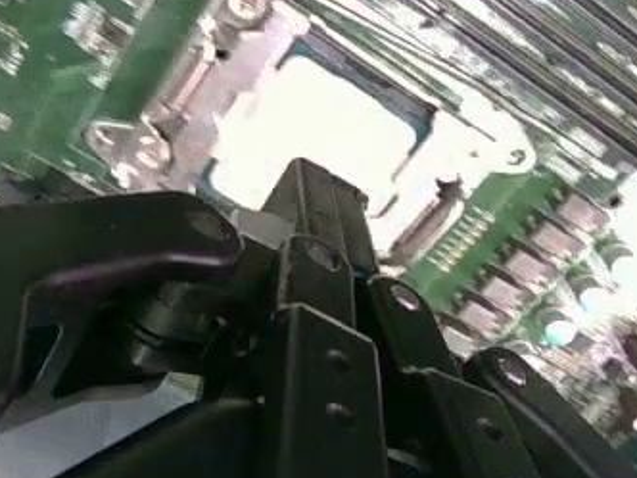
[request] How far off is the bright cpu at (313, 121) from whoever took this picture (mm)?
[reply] That's 194mm.
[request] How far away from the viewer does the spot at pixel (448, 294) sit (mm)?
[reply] Its depth is about 231mm.
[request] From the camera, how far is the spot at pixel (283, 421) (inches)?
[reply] Close to 3in.
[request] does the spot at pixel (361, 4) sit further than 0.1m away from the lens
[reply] Yes.
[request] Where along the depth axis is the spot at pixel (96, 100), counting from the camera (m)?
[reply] Around 0.20m.
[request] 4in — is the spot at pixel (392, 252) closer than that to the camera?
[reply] No.
